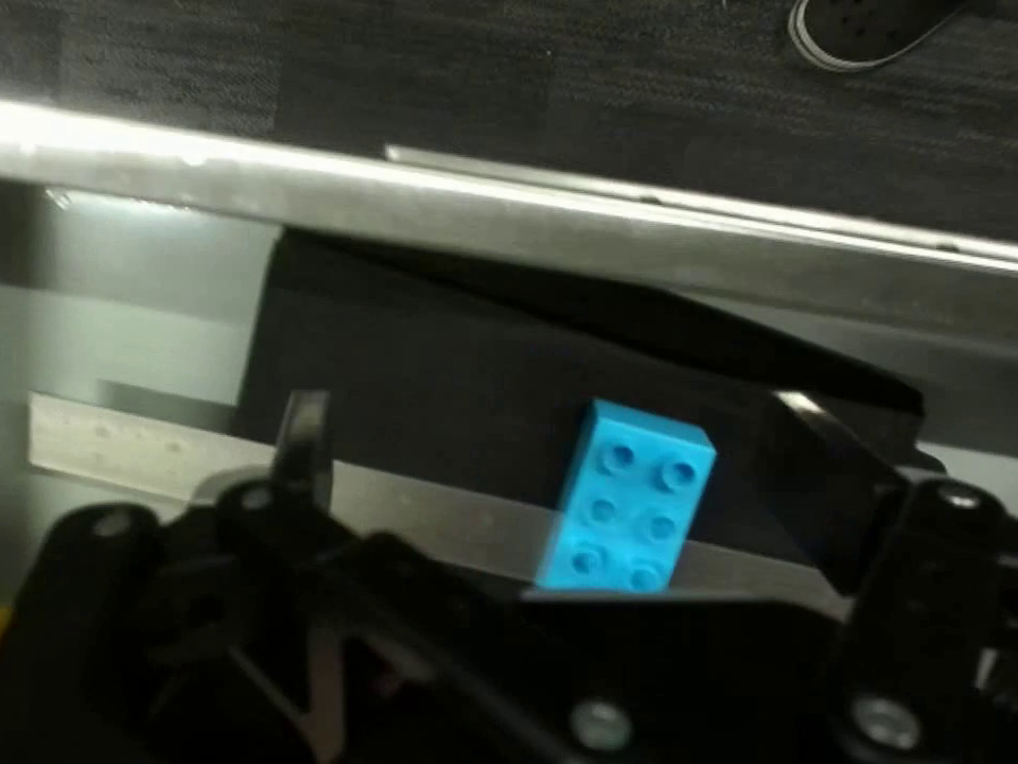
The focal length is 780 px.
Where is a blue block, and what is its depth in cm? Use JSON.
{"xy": [639, 470], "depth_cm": 25.7}
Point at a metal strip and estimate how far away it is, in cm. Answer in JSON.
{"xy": [117, 449], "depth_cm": 29.6}
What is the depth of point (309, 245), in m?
0.26
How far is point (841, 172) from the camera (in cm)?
95.7
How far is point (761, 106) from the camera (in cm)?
94.8
